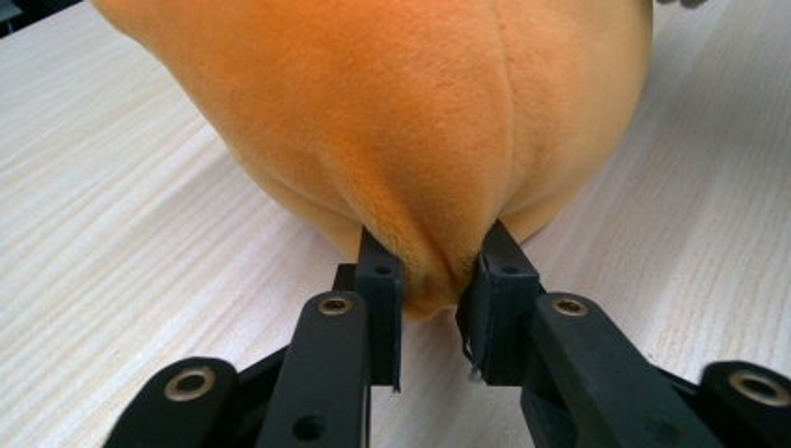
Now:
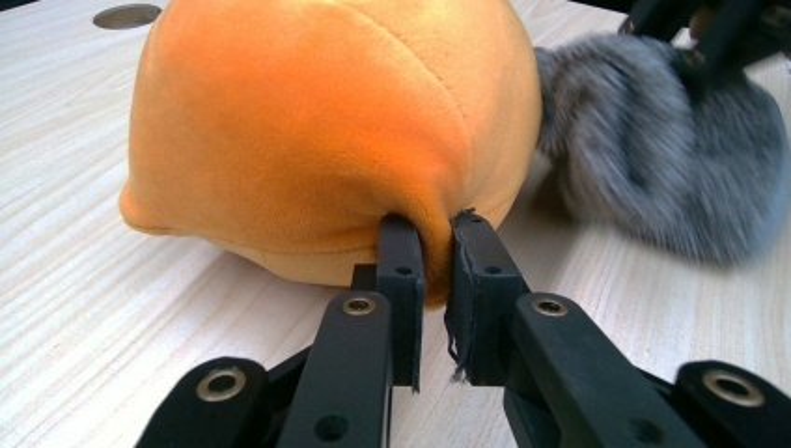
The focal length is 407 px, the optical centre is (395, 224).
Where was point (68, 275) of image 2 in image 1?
[129, 273]
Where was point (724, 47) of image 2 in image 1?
moved
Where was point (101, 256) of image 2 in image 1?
[161, 252]
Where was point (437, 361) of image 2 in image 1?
hidden
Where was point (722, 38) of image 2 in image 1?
out of view
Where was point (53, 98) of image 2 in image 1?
[119, 84]
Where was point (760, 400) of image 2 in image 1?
on the gripper
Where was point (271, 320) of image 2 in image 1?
hidden
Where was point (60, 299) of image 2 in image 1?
[122, 300]
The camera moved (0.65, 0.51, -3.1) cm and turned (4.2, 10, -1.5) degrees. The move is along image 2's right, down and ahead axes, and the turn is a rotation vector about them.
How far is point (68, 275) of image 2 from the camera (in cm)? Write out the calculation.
Same point in image 1: (129, 273)
Lens distortion: small
With the camera's turn undone = (129, 273) rotated by (-4.2, -10, 1.5) degrees = (7, 304)
Parallax in x = 7 - 68 = -61 px
Pixels from centre = 7 - 395 = -388 px
Depth = (focal length * move right - pixels from centre * move ahead) / parallax = (407 * 0.65 - (-388) * (-3.1)) / (-61) = (264.55 - 1202.8) / (-61) = -938.25 / (-61) = 15.4 cm
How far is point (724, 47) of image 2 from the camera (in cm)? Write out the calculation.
Same point in image 1: it moved, so can't triangulate
Estimated depth: about 12.7 cm
